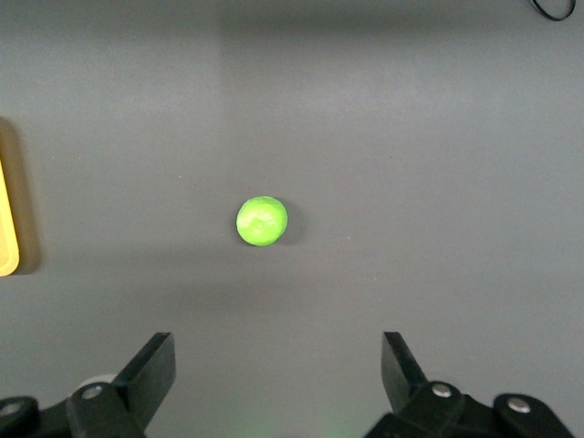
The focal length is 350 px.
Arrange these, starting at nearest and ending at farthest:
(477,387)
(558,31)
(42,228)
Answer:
(558,31) < (42,228) < (477,387)

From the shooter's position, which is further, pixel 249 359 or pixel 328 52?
pixel 249 359

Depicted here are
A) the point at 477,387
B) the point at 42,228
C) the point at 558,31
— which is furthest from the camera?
the point at 477,387

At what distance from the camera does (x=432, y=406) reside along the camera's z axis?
9.7 cm

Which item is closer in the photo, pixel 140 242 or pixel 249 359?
pixel 140 242

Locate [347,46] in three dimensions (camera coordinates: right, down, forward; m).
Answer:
(0.079, -0.261, 0.525)

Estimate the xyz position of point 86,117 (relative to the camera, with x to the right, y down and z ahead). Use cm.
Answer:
(-32.9, -16.3, 55.3)

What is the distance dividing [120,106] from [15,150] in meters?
0.191

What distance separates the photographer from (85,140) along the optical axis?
0.561 m

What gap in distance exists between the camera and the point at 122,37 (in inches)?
20.78

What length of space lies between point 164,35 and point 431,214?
50.0cm

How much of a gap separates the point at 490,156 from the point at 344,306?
340 mm

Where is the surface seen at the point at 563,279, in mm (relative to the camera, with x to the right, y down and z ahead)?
(458, 101, 595)

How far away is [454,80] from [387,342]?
515 millimetres

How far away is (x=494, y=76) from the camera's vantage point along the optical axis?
53.0cm

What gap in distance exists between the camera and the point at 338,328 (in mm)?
621

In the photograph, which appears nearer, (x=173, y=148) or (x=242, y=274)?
(x=173, y=148)

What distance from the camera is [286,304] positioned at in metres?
0.614

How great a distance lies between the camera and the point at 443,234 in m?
0.583

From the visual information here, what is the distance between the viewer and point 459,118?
544 millimetres

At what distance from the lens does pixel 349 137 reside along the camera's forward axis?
0.553 meters

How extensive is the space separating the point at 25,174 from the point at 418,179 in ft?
2.103

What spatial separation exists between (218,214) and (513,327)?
548 millimetres
